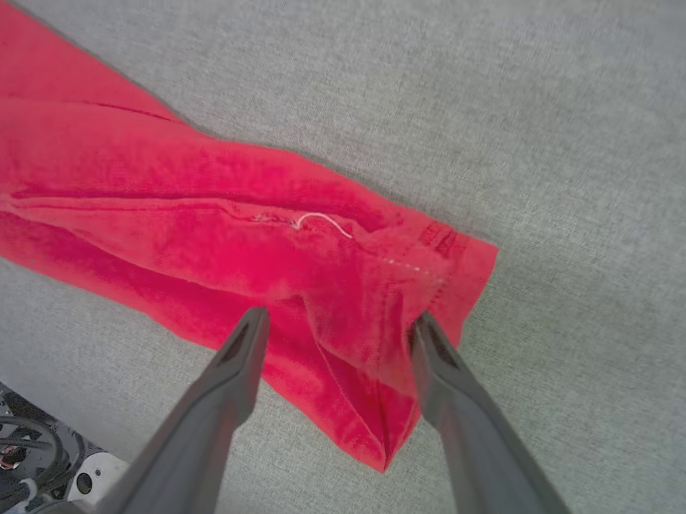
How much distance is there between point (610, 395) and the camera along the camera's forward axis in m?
0.151

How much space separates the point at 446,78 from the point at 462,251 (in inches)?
3.28

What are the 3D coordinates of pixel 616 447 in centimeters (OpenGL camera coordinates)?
(12.0, -8.3, -15.0)

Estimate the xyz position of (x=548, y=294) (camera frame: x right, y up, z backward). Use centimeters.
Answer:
(9.0, -1.6, -15.6)

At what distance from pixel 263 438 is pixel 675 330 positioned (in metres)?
0.195

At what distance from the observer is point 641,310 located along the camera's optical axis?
0.151 meters

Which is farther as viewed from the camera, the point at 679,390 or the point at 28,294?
the point at 28,294

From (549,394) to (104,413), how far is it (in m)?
0.236

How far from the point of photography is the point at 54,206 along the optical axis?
169mm

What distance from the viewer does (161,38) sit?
0.191 meters

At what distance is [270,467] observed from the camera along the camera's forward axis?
17.7cm

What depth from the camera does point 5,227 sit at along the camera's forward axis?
193mm

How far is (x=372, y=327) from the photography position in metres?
0.118

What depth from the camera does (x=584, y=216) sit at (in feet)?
0.513

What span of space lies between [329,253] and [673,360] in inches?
6.07

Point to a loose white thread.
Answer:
(345,233)

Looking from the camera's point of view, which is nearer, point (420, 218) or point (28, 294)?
point (420, 218)
